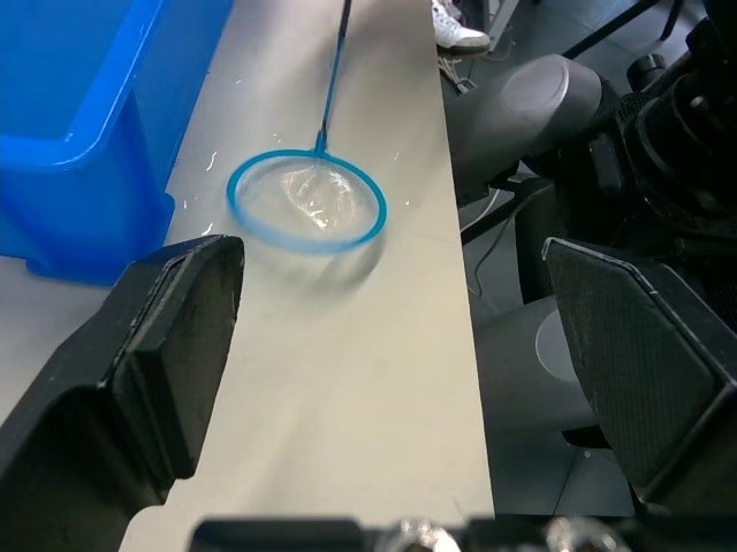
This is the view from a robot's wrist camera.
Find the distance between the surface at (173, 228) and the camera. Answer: 23.1 centimeters
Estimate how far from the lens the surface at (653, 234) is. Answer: 32.0 centimeters
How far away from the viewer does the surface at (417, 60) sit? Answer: 36.0 centimeters
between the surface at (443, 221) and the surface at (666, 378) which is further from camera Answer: the surface at (443, 221)
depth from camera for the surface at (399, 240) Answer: 26.3 centimeters
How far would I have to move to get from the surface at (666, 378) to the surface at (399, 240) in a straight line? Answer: 20.5 centimeters
